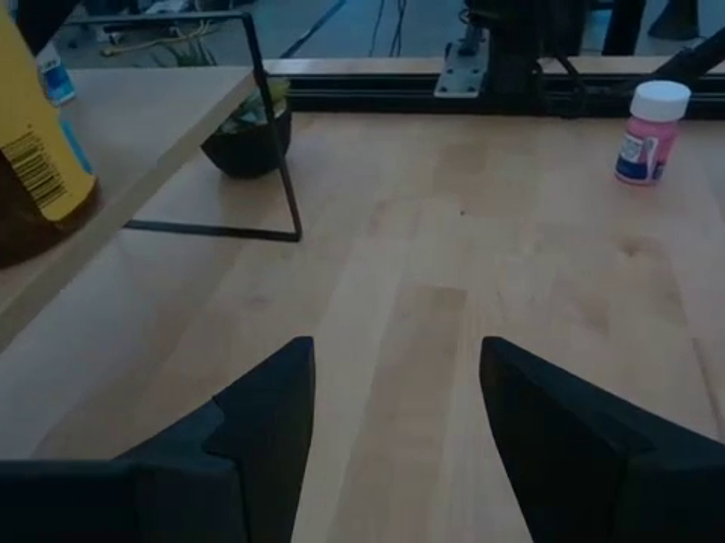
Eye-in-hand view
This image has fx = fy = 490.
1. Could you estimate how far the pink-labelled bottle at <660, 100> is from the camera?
37.4cm
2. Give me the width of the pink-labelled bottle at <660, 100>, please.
3.9cm
